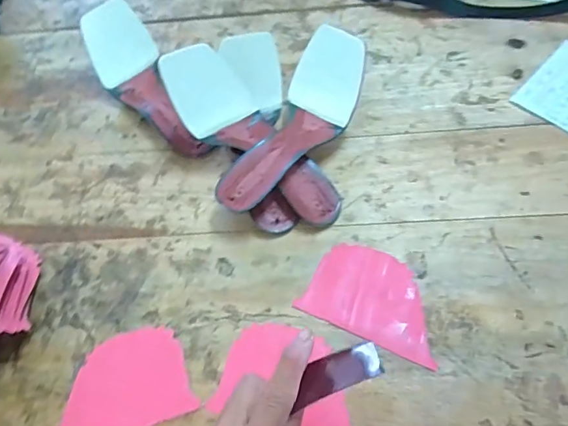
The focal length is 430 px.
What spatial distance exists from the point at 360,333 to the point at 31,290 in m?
0.325

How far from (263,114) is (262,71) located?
0.050 meters

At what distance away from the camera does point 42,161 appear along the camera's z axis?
1.752 ft

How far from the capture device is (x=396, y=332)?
15.66 inches

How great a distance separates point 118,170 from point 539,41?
579mm

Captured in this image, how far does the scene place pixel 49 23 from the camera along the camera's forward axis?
27.06 inches

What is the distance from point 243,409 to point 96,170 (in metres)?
0.369

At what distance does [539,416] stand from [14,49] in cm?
80.4

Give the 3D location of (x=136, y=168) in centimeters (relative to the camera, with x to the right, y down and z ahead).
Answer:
(-17.8, -5.4, 52.0)

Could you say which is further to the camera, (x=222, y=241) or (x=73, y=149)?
(x=73, y=149)

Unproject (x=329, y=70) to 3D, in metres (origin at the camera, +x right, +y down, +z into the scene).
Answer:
(0.053, -0.166, 0.500)

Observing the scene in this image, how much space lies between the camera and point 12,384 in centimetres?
39.7

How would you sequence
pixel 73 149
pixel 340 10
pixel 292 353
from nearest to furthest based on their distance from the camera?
pixel 292 353, pixel 73 149, pixel 340 10

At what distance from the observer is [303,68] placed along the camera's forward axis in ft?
1.702

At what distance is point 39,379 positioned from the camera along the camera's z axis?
15.65 inches

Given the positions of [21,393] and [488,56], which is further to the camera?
[488,56]

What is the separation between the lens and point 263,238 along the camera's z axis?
1.488 ft

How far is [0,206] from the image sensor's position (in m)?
0.502

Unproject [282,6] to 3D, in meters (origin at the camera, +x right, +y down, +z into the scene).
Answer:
(-0.002, -0.322, 0.670)

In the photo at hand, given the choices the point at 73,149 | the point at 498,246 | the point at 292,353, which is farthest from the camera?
the point at 73,149

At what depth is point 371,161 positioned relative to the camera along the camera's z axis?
0.501 meters

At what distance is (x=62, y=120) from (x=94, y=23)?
13.3cm
